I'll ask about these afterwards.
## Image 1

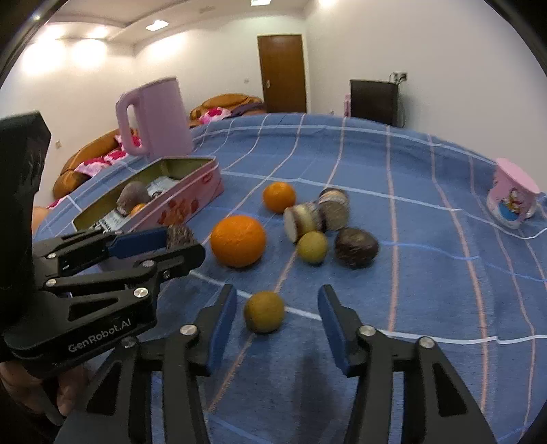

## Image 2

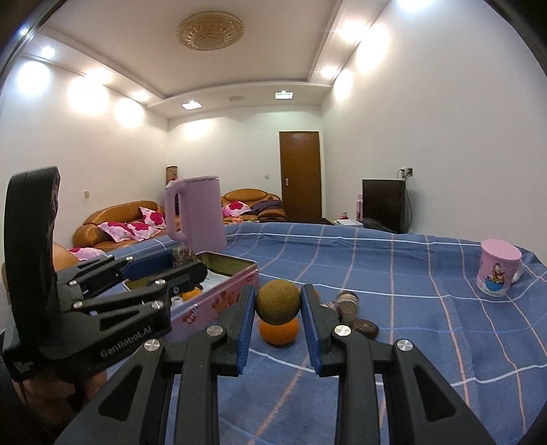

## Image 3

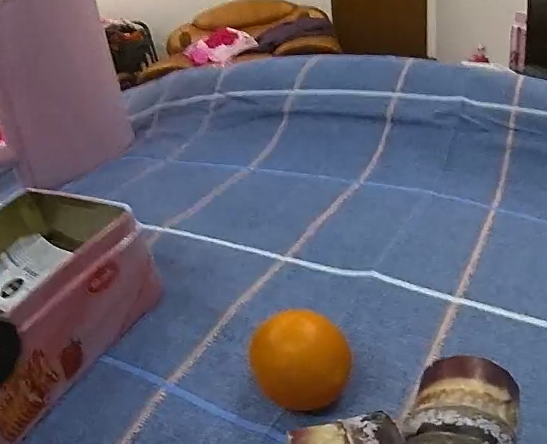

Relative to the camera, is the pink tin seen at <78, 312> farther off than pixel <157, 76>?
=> no
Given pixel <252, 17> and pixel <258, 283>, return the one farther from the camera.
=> The farther one is pixel <252, 17>.
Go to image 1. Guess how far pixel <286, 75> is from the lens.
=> About 334.9 cm from the camera.
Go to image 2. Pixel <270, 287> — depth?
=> I'd say 11.4 cm.
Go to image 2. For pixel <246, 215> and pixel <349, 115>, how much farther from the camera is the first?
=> by 92.6 cm
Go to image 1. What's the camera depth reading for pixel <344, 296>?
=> The camera is 14.5 cm from pixel <344, 296>.
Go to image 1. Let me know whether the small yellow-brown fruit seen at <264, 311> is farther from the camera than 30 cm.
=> no
